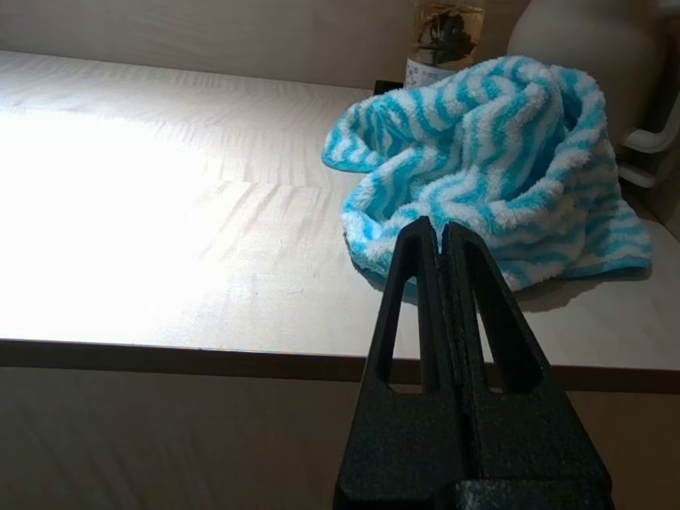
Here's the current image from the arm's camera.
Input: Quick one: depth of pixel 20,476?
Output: 32.9cm.
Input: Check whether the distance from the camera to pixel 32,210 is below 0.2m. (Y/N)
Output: N.
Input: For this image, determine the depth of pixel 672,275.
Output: 35.5cm.
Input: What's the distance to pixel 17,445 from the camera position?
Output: 31.3cm.
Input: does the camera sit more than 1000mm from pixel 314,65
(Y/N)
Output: N.
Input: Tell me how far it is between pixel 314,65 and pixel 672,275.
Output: 52.9cm.
